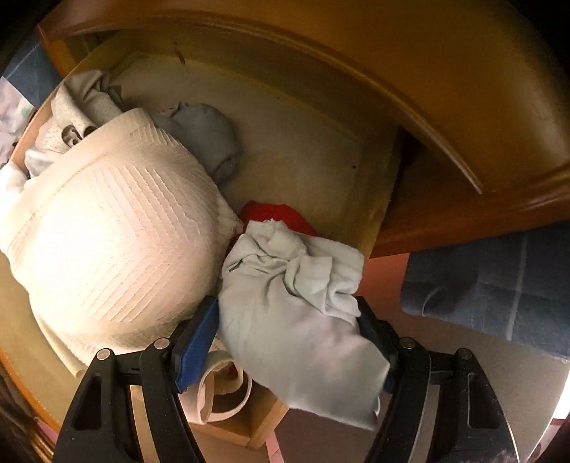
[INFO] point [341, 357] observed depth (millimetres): 71
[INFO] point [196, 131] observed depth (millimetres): 137
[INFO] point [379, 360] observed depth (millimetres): 66
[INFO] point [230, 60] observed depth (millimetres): 169
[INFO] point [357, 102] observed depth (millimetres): 163
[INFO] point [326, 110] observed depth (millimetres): 191
